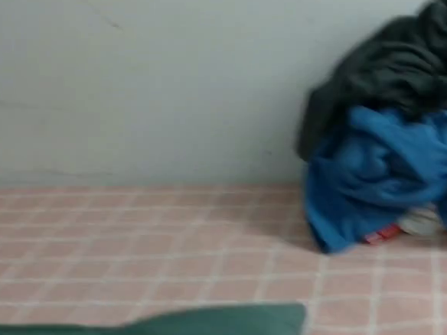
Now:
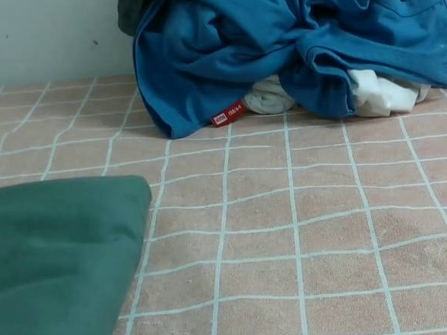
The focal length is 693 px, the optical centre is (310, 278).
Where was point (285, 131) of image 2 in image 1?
[435, 255]
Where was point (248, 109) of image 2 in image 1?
[401, 230]
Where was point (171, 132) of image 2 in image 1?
[326, 248]
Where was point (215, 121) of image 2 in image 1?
[368, 239]
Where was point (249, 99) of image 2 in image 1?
[403, 220]
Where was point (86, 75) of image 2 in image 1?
[253, 180]
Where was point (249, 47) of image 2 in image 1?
[413, 180]
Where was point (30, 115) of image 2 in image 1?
[203, 218]
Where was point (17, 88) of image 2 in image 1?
[192, 188]
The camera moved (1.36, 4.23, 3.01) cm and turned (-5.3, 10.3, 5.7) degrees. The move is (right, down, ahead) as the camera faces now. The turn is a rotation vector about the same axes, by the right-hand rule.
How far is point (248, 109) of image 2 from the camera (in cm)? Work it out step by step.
In image 1: (401, 230)
Lens distortion: small
Corrected for the turn = (401, 230) rotated by (5.3, -10.3, -5.7) degrees = (268, 163)
Parallax in y = 163 - 109 = 54 px
Pixels from centre = 163 - 278 = -115 px
Depth = (focal length · move down - pixels from centre · move ahead) / parallax = (693 · 4.23 - (-115) · 3.01) / 54 = (2931.39 - (-346.15)) / 54 = 3277.54 / 54 = 60.7 cm
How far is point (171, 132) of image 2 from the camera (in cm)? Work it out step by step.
In image 1: (326, 248)
Lens distortion: small
Corrected for the turn = (326, 248) rotated by (5.3, -10.3, -5.7) degrees = (194, 187)
Parallax in y = 187 - 132 = 55 px
Pixels from centre = 187 - 278 = -91 px
Depth = (focal length · move down - pixels from centre · move ahead) / parallax = (693 · 4.23 - (-91) · 3.01) / 55 = (2931.39 - (-273.91)) / 55 = 3205.3 / 55 = 58.3 cm
